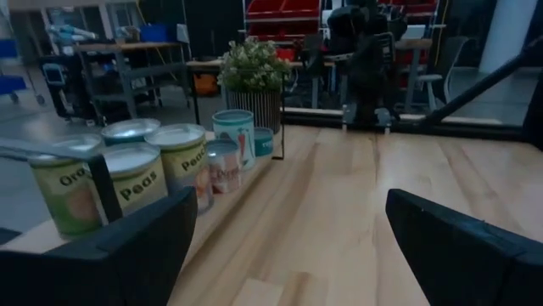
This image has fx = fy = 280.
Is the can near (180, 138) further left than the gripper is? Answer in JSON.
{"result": true}
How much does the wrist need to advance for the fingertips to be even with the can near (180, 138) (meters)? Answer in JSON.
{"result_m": 0.200}
